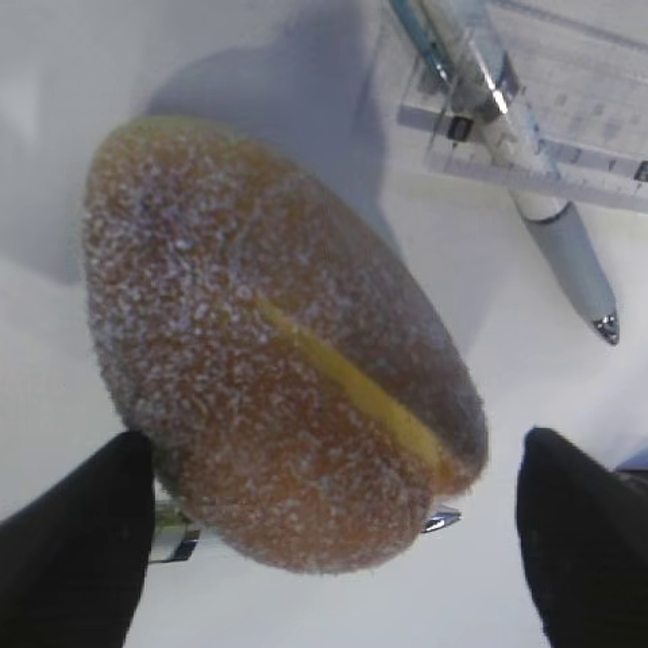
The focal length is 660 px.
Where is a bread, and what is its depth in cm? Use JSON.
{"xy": [277, 393], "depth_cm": 10.3}
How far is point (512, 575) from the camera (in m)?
0.256
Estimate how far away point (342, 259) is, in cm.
10.6
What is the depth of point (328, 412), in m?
0.105
